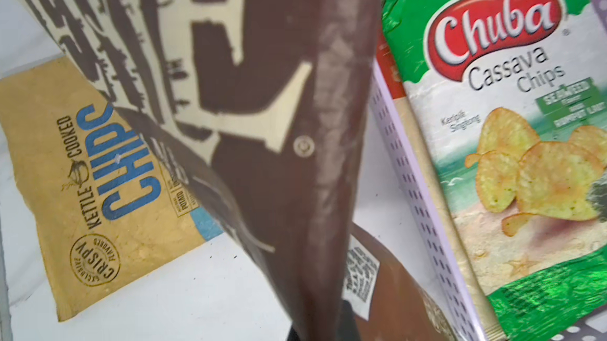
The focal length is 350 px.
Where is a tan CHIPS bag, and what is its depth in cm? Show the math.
Position in the image: (120, 219)
Edge pixels: (25, 71), (140, 276)
Apparent span = √((140 − 25)² + (276 − 71)²) = 235 px
Physical span ≈ 21.7 cm
Depth = focal length × physical span / apparent span = 350 × 21.7 / 235 = 32.3 cm
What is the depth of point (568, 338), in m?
0.273
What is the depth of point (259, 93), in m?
0.062
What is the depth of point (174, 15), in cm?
6.6
